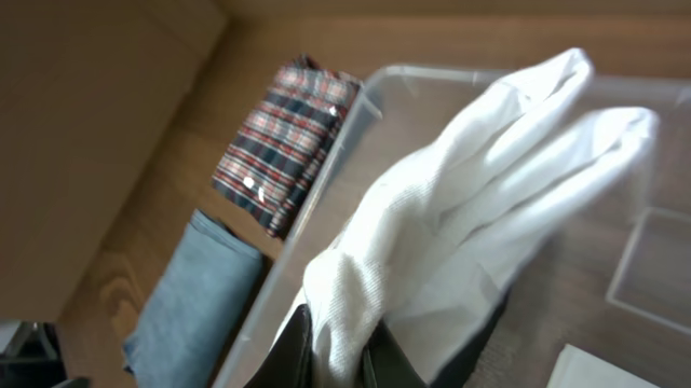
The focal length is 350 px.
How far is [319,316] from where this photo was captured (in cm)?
8.2

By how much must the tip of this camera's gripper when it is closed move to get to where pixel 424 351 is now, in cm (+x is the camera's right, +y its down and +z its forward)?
(3.5, 3.3, 5.3)

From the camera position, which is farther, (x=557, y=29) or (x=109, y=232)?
(x=109, y=232)

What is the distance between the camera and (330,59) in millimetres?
532

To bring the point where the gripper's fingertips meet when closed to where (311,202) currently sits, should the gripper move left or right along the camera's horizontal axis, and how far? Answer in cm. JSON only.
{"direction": "left", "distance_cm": 3.9}

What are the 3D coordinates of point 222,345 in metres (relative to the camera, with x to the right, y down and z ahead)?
(-0.149, 0.191, 0.434)

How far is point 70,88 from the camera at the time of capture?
2.125 ft

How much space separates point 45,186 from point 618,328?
2.908ft

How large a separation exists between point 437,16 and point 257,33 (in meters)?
0.395

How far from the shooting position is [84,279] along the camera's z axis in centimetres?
74.6

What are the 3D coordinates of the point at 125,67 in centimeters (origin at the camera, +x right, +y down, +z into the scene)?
(-43.4, -25.1, 69.5)

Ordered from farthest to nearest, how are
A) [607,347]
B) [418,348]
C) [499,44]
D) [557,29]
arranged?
[499,44] > [557,29] > [607,347] > [418,348]

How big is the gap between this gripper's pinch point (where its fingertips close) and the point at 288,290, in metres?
0.342

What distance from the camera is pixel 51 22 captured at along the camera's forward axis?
23.66 inches

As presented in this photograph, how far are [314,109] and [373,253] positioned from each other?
36.0 cm

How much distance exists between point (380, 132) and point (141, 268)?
502 mm

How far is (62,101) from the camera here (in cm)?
64.6

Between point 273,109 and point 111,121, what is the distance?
0.456 m

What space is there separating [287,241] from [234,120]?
288 millimetres

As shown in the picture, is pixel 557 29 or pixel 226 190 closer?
pixel 557 29

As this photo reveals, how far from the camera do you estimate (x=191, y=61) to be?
77.6cm

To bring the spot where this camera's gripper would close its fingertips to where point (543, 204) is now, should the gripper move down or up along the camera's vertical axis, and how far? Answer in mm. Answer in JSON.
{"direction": "up", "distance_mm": 30}

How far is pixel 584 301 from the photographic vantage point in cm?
25.9

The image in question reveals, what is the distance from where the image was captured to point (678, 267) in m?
0.236

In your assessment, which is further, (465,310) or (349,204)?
(349,204)

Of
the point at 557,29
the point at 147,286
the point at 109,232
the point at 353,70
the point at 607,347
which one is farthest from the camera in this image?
the point at 109,232

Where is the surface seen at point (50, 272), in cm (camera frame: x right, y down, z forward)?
(-61.3, 16.7, 72.7)
